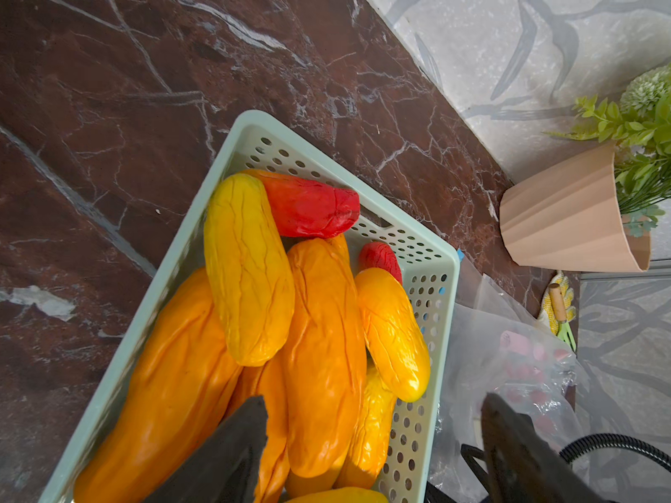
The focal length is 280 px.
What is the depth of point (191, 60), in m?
0.26
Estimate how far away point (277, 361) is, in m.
0.22
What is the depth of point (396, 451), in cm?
28.2
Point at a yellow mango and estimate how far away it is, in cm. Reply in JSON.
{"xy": [251, 280], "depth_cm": 17.6}
